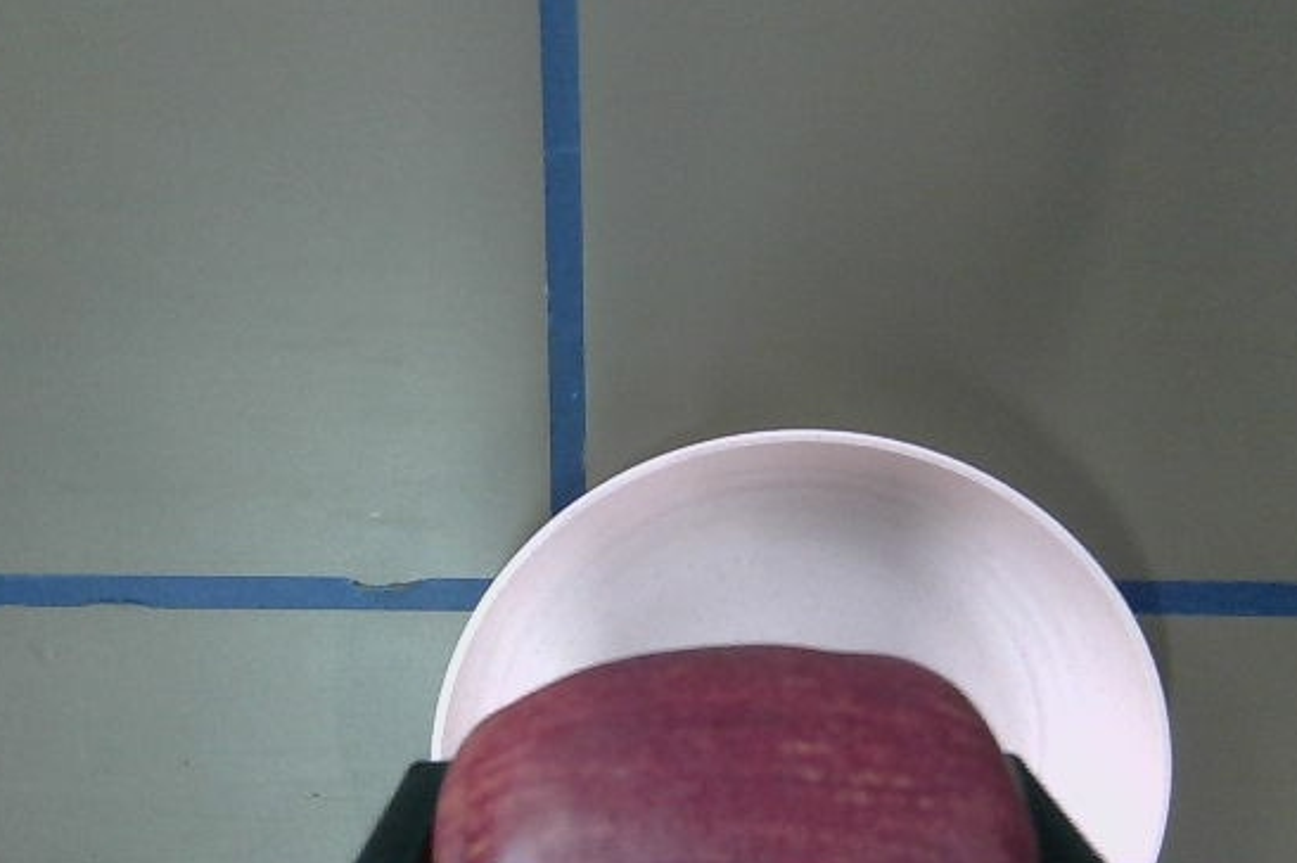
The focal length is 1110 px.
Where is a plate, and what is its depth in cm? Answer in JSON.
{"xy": [814, 539], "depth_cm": 29.8}
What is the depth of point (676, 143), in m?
0.285
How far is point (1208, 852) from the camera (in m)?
0.324
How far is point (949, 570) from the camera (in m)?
0.298
